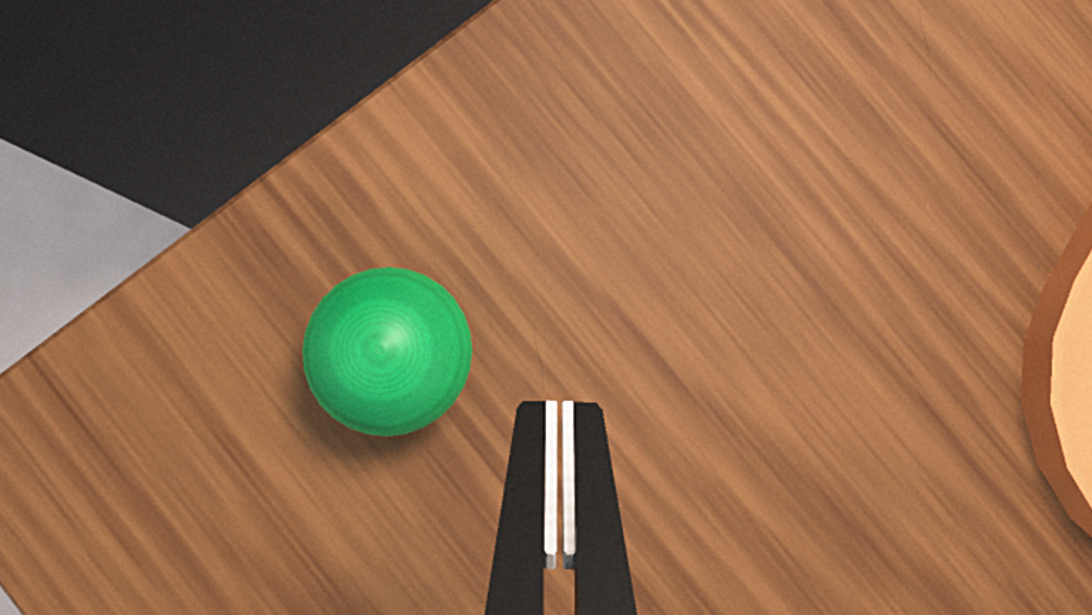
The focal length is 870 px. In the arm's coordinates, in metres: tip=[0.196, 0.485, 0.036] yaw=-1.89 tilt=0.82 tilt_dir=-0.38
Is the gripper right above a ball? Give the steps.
Ball: pixel (387, 351)
Where the gripper would land if lowered vertically: (524, 390)
Error right in the picture ~ -0.033 m
Error up in the picture ~ 0.009 m
Picture right, in the arm's axes = (cos(yaw), sin(yaw)) = (cos(-1.89), sin(-1.89)) = (-0.314, -0.949)
Picture up, in the arm's axes = (-sin(yaw), cos(yaw)) = (0.949, -0.314)
Move = error right * picture right + error up * picture up = -0.033 * (-0.314, -0.949) + 0.009 * (0.949, -0.314) = (0.019, 0.028) m
Target = tip + move = (0.196, 0.485) + (0.019, 0.028) = (0.215, 0.513) m
Length of the move = sqrt(0.019**2 + 0.028**2) = 0.034 m
Lined up (within 0.02 m)? 0.034 >= 0.02, so no
